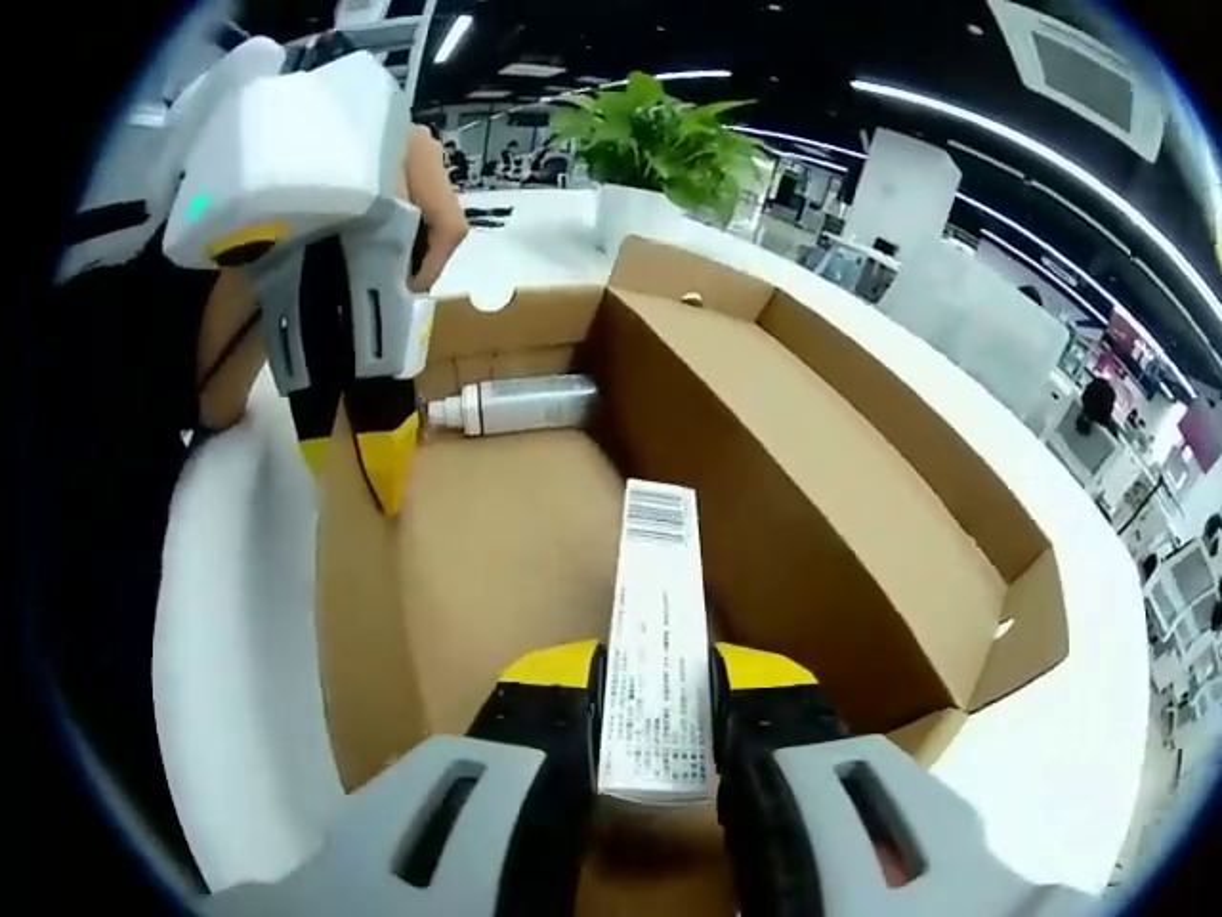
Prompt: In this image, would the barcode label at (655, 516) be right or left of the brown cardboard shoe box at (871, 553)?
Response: left

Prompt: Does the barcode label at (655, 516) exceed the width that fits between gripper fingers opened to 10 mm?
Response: yep

